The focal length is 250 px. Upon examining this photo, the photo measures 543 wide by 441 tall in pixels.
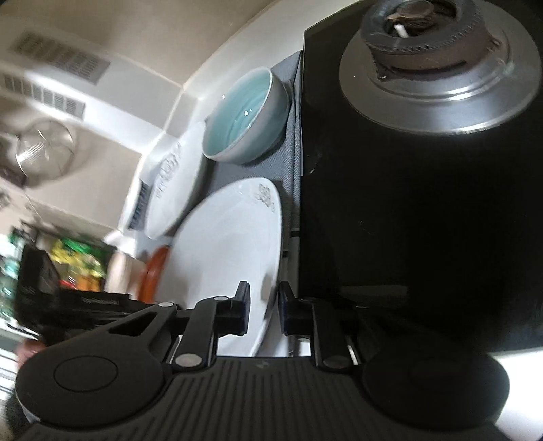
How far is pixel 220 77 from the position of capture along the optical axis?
507 millimetres

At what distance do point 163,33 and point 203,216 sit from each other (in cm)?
46.1

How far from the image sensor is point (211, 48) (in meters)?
0.442

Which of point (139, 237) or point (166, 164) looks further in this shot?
point (139, 237)

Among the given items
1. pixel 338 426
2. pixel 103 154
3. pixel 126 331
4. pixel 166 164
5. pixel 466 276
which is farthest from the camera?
pixel 103 154

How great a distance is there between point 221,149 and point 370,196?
0.665 feet

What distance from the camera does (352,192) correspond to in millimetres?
175

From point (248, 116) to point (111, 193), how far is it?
46.2 cm

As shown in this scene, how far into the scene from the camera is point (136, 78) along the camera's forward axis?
47.7cm

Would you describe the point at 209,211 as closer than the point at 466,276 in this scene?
No

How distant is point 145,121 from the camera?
19.65 inches

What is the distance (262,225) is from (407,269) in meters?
0.115

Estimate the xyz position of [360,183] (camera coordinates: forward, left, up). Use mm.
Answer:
(172, -68, 32)

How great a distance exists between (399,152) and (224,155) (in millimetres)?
165

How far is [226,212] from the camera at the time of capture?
0.238 meters

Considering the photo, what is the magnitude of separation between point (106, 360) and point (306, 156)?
212mm

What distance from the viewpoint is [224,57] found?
45.2 centimetres

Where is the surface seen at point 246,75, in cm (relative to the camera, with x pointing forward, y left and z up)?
(27.1, 2.5, 18.8)

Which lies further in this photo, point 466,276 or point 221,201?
point 221,201

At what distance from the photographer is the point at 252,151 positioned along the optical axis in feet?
0.819

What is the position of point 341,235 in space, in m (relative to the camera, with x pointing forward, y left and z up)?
(0.172, -0.052, -0.005)

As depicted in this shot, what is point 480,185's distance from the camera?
0.107 metres

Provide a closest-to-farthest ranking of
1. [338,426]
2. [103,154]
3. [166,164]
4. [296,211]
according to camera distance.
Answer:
1. [338,426]
2. [296,211]
3. [166,164]
4. [103,154]
